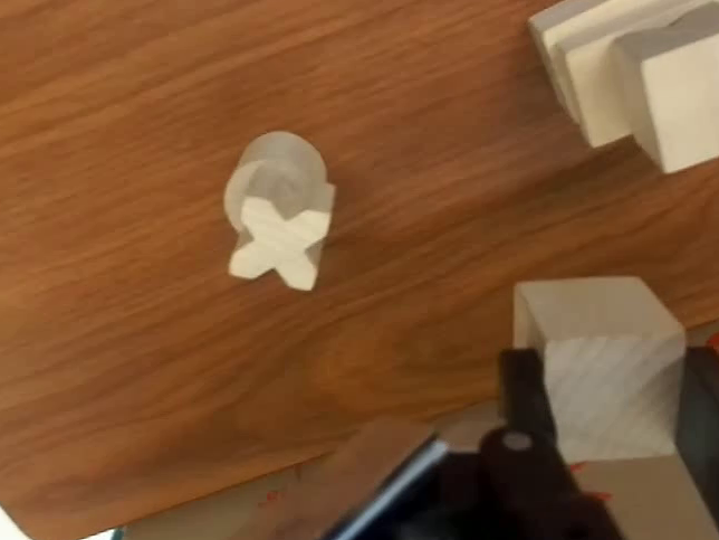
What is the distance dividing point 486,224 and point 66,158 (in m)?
0.14

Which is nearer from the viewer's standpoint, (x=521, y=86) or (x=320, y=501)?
(x=320, y=501)

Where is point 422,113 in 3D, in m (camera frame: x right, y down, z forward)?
(0.021, -0.051, 0.272)

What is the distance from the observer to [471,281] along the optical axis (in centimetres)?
29.7

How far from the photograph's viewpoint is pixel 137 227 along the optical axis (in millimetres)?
296

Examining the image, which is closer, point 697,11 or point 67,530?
point 697,11

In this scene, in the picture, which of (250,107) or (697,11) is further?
(250,107)

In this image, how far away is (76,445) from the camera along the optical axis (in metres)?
0.34

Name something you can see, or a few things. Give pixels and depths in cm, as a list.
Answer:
- plain pale wood cube [612,385]: 15.6 cm

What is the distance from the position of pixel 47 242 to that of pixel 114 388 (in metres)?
0.06

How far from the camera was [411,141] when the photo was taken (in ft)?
0.91

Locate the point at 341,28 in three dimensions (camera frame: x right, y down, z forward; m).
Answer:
(-0.005, -0.075, 0.262)

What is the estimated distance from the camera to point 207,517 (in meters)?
0.35

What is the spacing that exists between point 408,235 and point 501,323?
5.0 cm

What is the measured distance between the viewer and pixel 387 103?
0.890 ft

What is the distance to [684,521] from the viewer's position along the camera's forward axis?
0.26 m

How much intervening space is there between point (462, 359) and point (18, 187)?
0.16 m

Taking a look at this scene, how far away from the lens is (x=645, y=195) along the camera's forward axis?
0.911ft
